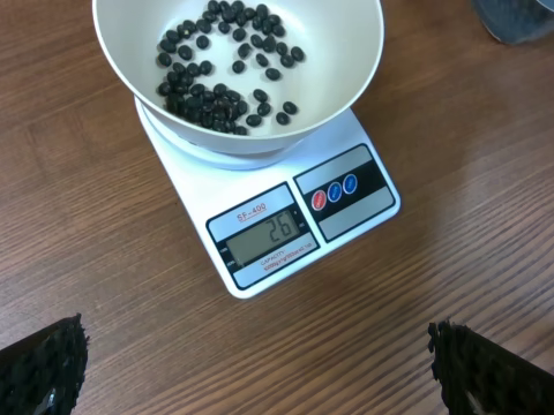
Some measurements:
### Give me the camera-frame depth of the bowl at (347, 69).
9.8 in

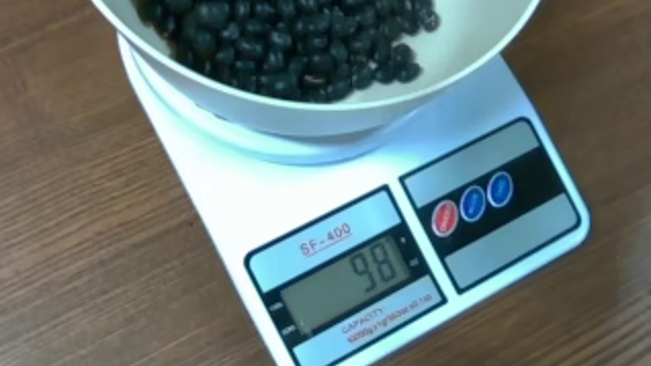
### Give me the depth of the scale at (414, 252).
10.8 in

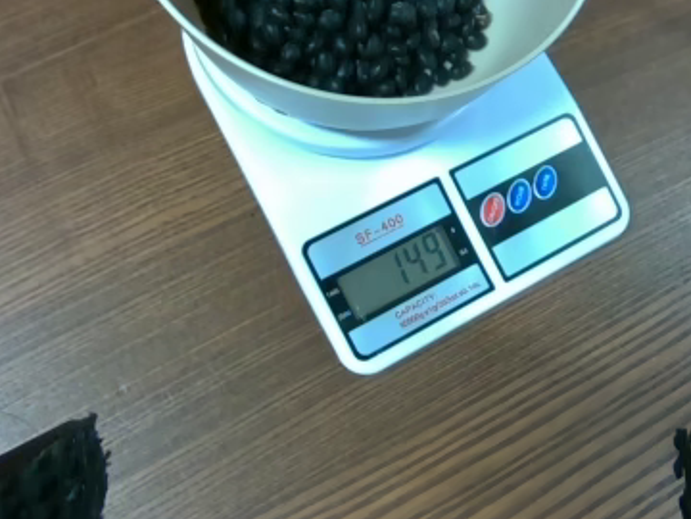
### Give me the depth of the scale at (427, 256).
10.7 in

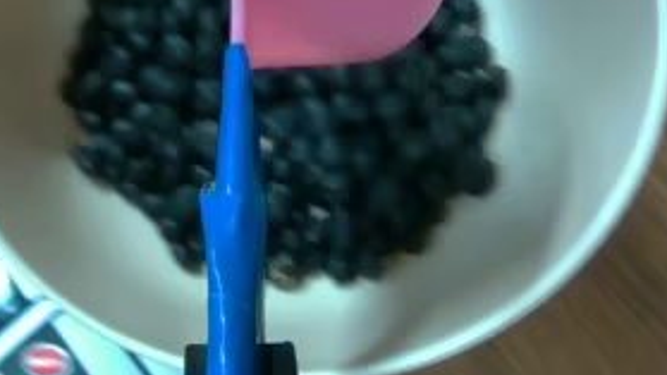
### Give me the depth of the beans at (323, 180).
8.4 in

